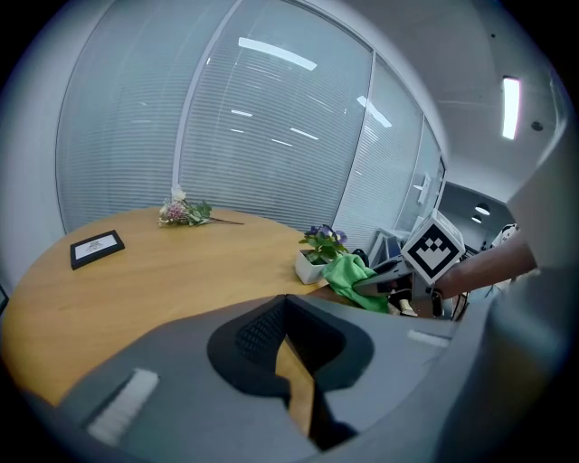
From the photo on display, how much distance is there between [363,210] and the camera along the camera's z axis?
1163mm

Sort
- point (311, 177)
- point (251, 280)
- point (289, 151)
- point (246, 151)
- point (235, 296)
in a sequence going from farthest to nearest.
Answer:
1. point (311, 177)
2. point (289, 151)
3. point (246, 151)
4. point (251, 280)
5. point (235, 296)

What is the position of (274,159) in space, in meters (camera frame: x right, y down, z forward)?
(-0.077, -0.401, 0.723)

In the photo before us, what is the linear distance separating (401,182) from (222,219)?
1797 millimetres

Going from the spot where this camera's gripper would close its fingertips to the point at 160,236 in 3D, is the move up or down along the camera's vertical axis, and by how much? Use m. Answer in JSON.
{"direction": "up", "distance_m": 0.034}

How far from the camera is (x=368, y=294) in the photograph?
0.701 ft

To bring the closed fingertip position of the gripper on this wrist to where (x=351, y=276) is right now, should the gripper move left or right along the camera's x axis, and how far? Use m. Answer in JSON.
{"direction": "right", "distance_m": 0.115}

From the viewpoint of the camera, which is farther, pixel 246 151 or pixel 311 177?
pixel 311 177

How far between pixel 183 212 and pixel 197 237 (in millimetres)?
114

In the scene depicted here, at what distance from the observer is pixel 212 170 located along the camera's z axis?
62.3 centimetres

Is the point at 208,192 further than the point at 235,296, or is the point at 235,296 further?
the point at 208,192

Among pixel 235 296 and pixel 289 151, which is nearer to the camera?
pixel 235 296

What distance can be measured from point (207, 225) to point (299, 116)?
2.545 ft

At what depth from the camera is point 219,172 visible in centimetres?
64.1

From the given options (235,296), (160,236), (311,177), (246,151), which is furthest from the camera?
(311,177)

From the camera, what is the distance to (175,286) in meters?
0.206

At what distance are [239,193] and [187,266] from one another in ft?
1.789

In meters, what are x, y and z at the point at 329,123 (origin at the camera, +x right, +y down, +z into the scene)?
(0.272, -0.697, 0.738)

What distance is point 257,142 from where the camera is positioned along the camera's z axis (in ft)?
2.136

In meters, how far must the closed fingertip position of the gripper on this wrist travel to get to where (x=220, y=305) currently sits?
0.179

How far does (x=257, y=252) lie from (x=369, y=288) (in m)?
0.302

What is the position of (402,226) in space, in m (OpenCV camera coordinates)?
(1.648, -0.050, 1.640)

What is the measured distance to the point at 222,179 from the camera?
66.1cm

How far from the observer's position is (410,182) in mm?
1335

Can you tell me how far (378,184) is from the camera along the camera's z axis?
1.115m

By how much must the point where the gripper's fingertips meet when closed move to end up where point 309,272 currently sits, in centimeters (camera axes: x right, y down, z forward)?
(4.1, 4.4, 18.9)

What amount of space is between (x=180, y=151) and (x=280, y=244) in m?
0.663
